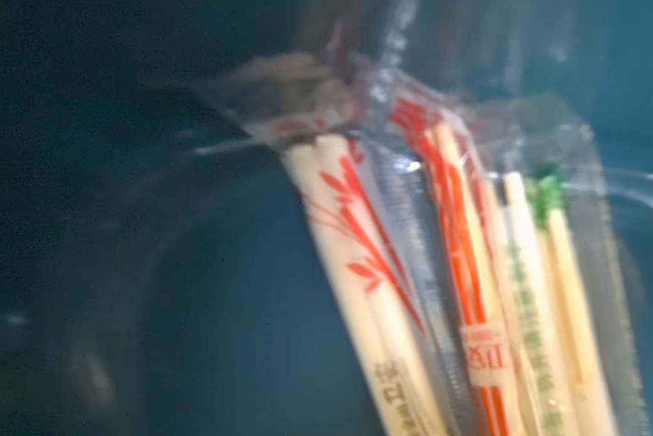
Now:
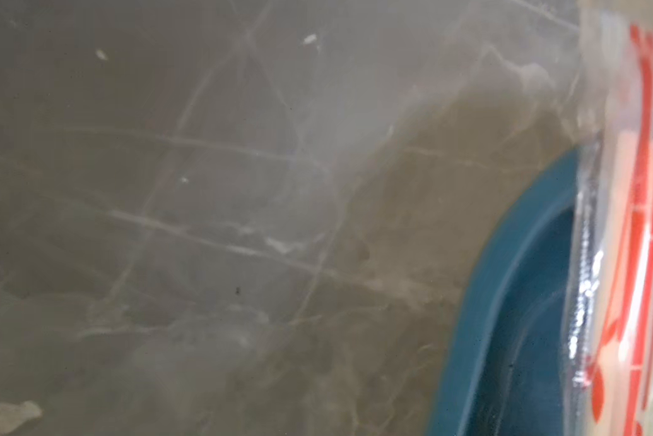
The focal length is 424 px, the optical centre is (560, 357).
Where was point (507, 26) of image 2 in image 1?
out of view
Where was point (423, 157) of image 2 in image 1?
out of view
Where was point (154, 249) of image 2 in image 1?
out of view
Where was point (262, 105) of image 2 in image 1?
out of view
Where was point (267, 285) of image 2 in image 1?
out of view
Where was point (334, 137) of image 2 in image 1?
out of view
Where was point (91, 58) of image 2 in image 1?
out of view
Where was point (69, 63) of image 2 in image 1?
out of view
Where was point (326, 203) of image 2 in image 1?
out of view
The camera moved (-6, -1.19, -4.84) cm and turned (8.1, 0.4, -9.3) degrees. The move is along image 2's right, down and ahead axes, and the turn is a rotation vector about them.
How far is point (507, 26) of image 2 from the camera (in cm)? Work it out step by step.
Same point in image 1: out of view, so can't triangulate
Estimated depth ≈ 12.9 cm
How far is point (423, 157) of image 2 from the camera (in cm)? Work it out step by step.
Same point in image 1: out of view, so can't triangulate
Estimated depth ≈ 12.3 cm
